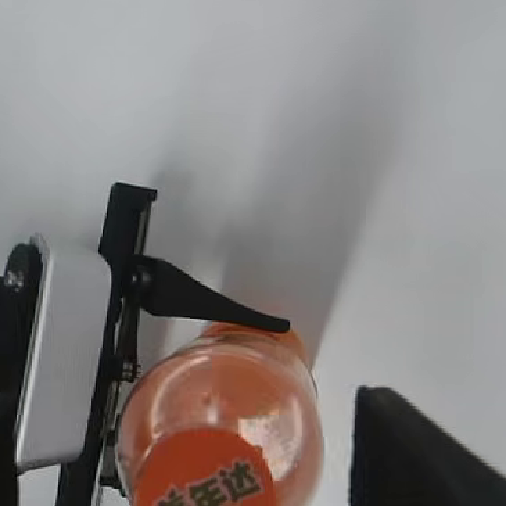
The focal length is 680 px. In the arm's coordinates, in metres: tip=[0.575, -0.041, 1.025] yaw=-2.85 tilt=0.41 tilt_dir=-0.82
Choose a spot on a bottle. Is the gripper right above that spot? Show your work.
Bottle: at (219, 447)
Spot straight below the gripper: (228, 377)
Offset right in the picture: about 0.003 m
Offset up in the picture: about -0.007 m
Picture right, in the arm's axes = (cos(yaw), sin(yaw)) = (cos(-2.85), sin(-2.85)) = (-0.958, -0.287)
Picture up, in the arm's axes = (-sin(yaw), cos(yaw)) = (0.287, -0.958)
Move = offset right * picture right + offset up * picture up = 0.003 * (-0.958, -0.287) + (-0.007) * (0.287, -0.958) = (-0.005, 0.006) m
Goal = tip + move = (0.575, -0.041) + (-0.005, 0.006) = (0.570, -0.035) m
Length of the move = sqrt((-0.005)^2 + 0.006^2) = 0.008 m
Lined up (within 0.02 m)? 0.008 < 0.02, so yes
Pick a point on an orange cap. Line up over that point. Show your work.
Orange cap: at (204, 499)
Spot straight below the gripper: (228, 377)
Offset right in the picture: about 0.001 m
Offset up in the picture: about -0.017 m
Picture right, in the arm's axes = (cos(yaw), sin(yaw)) = (cos(-2.85), sin(-2.85)) = (-0.958, -0.287)
Picture up, in the arm's axes = (-sin(yaw), cos(yaw)) = (0.287, -0.958)
Move = offset right * picture right + offset up * picture up = 0.001 * (-0.958, -0.287) + (-0.017) * (0.287, -0.958) = (-0.006, 0.016) m
Goal = tip + move = (0.575, -0.041) + (-0.006, 0.016) = (0.569, -0.025) m
Length of the move = sqrt((-0.006)^2 + 0.016^2) = 0.017 m
Already lined up (within 0.02 m)? 0.017 < 0.02, so yes
